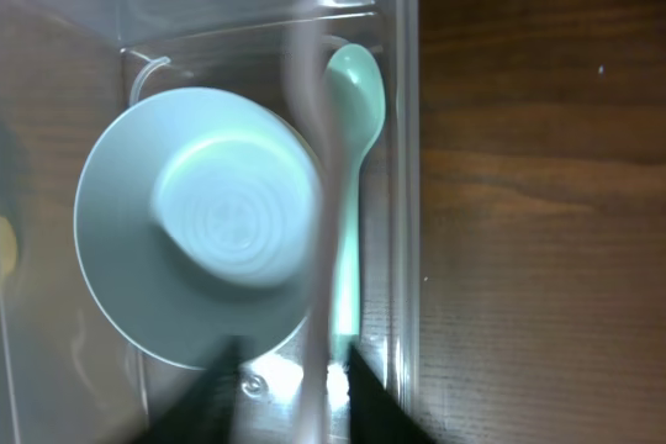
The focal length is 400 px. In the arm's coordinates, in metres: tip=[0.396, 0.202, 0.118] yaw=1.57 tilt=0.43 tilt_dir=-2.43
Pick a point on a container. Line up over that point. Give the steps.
Container: pixel (36, 62)
Where the gripper would land: (355, 265)
Gap right in the image ≈ -0.211 m
Gap up in the image ≈ 0.120 m
Image right, in the arm's axes = (cos(yaw), sin(yaw)) = (cos(1.57), sin(1.57)) = (0.001, 1.000)
Image up, in the arm's axes = (-sin(yaw), cos(yaw)) = (-1.000, 0.001)
Move = gap right · image right + gap up · image up = -0.211 · (0.001, 1.000) + 0.120 · (-1.000, 0.001) = (-0.120, -0.211) m
Target = tip + move = (0.396, 0.202) + (-0.120, -0.211) = (0.276, -0.009) m
Distance to move = √((-0.120)² + (-0.211)²) = 0.243 m
Lined up already (within 0.02 m)? 0.243 ≥ 0.02, so no
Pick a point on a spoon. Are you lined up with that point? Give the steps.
Spoon: pixel (354, 79)
Where the gripper would land: (355, 265)
Gap right in the image ≈ -0.002 m
Gap up in the image ≈ 0.093 m
Image right, in the arm's axes = (cos(yaw), sin(yaw)) = (cos(1.57), sin(1.57)) = (0.001, 1.000)
Image up, in the arm's axes = (-sin(yaw), cos(yaw)) = (-1.000, 0.001)
Move = gap right · image right + gap up · image up = -0.002 · (0.001, 1.000) + 0.093 · (-1.000, 0.001) = (-0.093, -0.002) m
Target = tip + move = (0.396, 0.202) + (-0.093, -0.002) = (0.303, 0.200) m
Distance to move = √((-0.093)² + (-0.002)²) = 0.093 m
Lined up (within 0.02 m)? 0.093 ≥ 0.02, so no
